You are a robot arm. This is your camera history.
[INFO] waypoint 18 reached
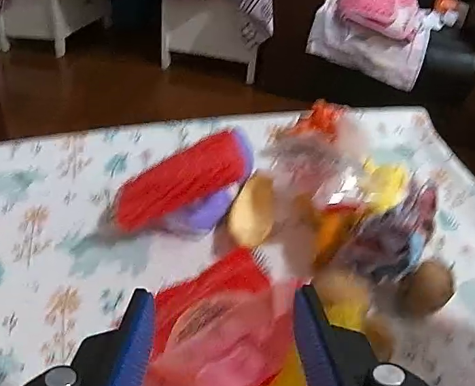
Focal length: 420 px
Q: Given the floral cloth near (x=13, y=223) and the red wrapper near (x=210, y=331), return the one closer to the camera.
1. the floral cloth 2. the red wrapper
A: 2
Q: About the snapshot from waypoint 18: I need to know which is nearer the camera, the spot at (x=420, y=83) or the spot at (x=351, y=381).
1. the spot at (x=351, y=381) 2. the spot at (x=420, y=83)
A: 1
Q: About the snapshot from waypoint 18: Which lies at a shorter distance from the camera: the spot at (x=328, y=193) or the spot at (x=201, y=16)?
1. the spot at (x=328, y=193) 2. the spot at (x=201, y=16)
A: 1
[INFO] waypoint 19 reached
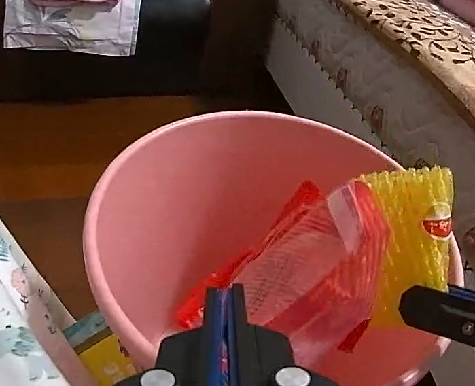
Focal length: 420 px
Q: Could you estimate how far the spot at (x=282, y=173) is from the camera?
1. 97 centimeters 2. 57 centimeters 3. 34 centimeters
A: 3
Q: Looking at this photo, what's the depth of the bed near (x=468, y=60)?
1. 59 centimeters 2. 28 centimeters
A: 1
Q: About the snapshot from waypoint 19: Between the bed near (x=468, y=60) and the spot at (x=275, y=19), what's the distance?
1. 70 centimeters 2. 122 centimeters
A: 1
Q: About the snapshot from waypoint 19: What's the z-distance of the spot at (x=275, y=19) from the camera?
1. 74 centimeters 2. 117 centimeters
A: 2
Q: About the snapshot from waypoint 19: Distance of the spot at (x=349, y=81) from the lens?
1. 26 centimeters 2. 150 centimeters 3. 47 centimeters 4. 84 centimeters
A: 4
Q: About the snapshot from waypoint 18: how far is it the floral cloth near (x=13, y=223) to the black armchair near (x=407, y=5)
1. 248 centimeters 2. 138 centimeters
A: 2
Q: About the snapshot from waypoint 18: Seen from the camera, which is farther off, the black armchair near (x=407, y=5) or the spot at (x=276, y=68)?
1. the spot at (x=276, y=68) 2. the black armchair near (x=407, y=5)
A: 1
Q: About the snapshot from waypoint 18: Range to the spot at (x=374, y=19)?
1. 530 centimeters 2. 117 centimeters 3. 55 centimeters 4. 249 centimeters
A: 2
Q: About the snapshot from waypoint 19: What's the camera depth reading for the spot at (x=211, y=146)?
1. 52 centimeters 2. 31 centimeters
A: 2
